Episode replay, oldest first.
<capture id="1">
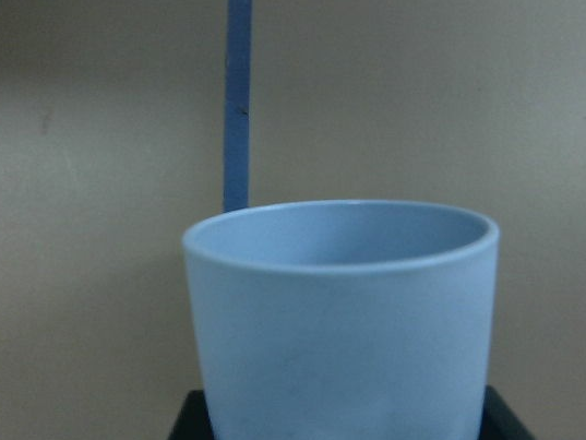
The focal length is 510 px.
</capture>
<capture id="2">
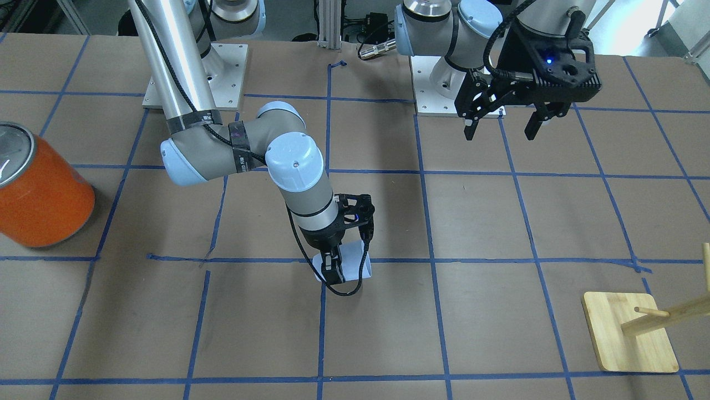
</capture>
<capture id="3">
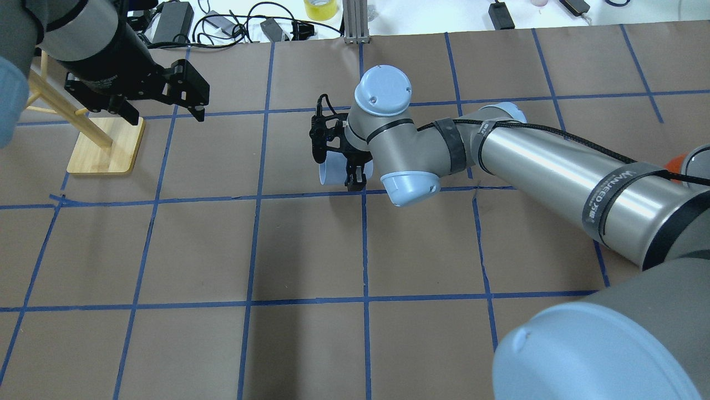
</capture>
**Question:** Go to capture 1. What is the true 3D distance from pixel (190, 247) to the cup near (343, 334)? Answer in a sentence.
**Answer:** The distance separating pixel (190, 247) and the cup near (343, 334) is roughly 6.5 cm.

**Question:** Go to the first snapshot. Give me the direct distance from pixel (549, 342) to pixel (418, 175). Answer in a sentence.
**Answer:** The distance of pixel (549, 342) from pixel (418, 175) is about 9.2 cm.

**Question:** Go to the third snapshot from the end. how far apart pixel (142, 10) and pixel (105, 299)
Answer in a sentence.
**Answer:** A straight line from pixel (142, 10) to pixel (105, 299) would be 11.7 cm long.

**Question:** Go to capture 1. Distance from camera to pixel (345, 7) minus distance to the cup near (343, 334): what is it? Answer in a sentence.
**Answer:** The distance from the camera to pixel (345, 7) exceeds that to the cup near (343, 334) by 8.8 cm.

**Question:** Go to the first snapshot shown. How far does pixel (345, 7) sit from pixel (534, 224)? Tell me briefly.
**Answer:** Straight-line distance, pixel (534, 224) to pixel (345, 7): 12.5 cm.

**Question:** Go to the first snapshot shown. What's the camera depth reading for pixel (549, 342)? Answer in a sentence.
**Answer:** The distance between the lens and pixel (549, 342) is 21.7 cm.

